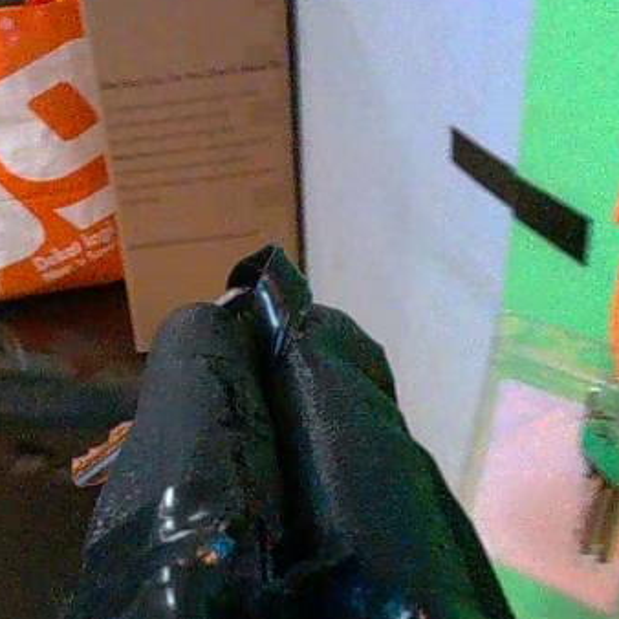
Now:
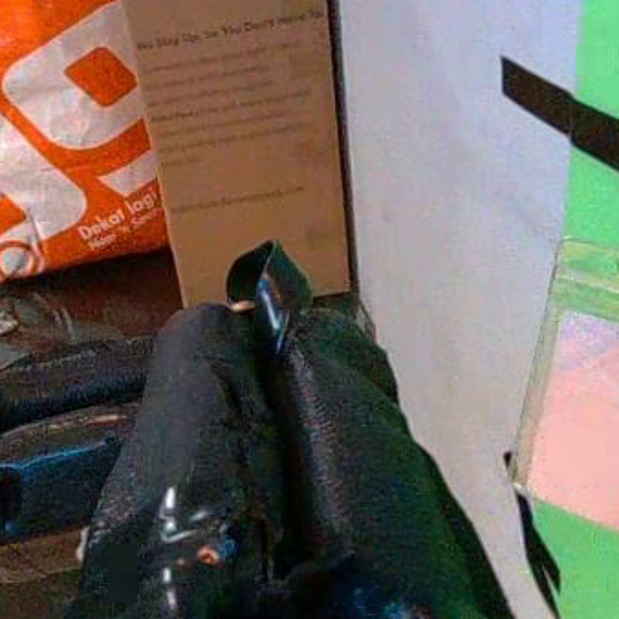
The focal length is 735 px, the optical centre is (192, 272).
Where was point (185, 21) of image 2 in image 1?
[150, 64]
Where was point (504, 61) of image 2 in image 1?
[453, 131]
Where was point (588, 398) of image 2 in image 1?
[522, 463]
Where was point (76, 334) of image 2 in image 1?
[26, 365]
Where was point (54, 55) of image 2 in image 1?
[17, 87]
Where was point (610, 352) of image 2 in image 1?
[544, 419]
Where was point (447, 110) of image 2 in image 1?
[399, 170]
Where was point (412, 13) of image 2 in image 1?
[369, 75]
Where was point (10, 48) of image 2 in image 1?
out of view
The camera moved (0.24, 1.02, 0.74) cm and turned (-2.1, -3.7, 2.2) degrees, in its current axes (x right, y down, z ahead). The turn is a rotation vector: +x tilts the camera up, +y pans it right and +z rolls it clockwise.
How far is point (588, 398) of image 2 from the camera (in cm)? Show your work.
Match in image 1: (522, 463)
Lens distortion: small
Without the rotation = (522, 463) rotated by (2.1, 3.7, -2.2) degrees = (584, 426)
Parallax in y = 426 - 398 = 28 px
Pixels from centre = 426 - 272 = 154 px
Depth = (focal length * move down - pixels from centre * move ahead) / parallax = (735 * 1.02 - 154 * 0.74) / 28 = (749.7 - 113.96) / 28 = 635.74 / 28 = 22.7 cm
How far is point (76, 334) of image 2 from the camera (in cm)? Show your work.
Match in image 1: (26, 365)
Lens distortion: small
Without the rotation = (26, 365) rotated by (2.1, 3.7, -2.2) degrees = (79, 342)
Parallax in y = 342 - 334 = 8 px, too small to triangulate
Depth by eye ~ 72.5 cm
